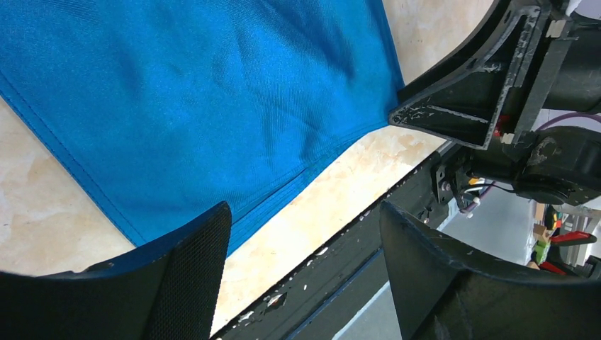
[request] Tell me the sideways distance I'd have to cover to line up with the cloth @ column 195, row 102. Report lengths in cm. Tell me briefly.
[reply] Should be 7.2 centimeters to the left.
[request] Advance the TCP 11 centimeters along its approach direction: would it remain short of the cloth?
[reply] nope
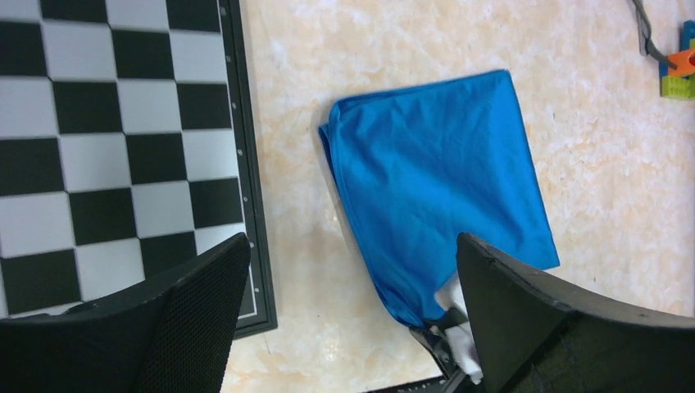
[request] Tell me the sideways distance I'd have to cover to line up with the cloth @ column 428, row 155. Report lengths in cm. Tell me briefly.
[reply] Should be 7.7 centimeters to the right.
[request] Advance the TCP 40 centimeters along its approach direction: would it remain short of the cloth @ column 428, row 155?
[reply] nope
